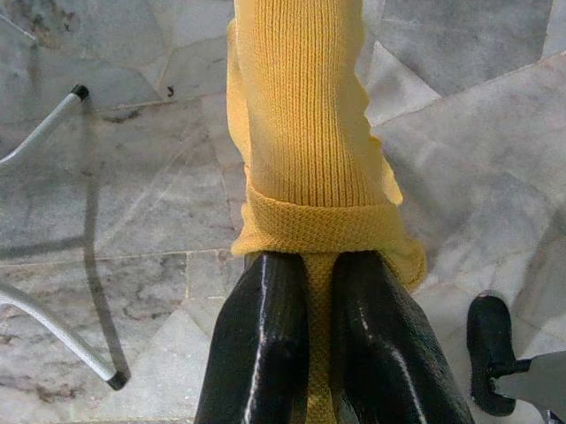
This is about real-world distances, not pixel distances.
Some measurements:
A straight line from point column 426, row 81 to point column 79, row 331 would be 829mm long.
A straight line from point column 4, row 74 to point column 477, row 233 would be 1020mm long.
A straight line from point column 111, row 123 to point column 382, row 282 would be 789mm long.
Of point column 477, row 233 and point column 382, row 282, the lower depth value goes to point column 382, row 282.
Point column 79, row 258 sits 709mm from the camera.
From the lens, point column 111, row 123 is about 732mm away.
